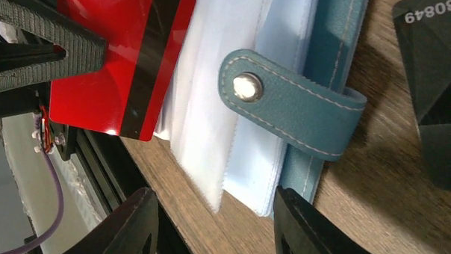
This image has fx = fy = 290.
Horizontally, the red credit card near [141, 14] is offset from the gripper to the left.
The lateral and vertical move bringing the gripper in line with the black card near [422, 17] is 5.5 centimeters to the right and 5.9 centimeters up.
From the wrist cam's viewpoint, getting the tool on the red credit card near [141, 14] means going up.
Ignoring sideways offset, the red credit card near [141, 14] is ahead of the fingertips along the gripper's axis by 5.5 centimeters.
